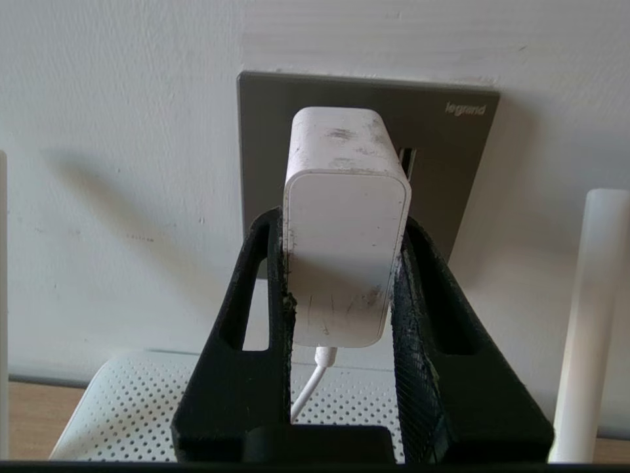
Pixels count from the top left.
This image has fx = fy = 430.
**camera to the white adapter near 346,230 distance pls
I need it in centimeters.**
10.4 cm

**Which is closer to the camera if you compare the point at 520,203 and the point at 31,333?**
The point at 520,203

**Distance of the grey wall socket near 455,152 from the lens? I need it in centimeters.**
15.1 cm

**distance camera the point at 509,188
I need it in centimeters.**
16.7 cm

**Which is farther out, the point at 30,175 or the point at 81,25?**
The point at 30,175

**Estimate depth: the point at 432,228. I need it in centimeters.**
16.8 cm

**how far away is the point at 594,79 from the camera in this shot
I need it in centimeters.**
14.9 cm

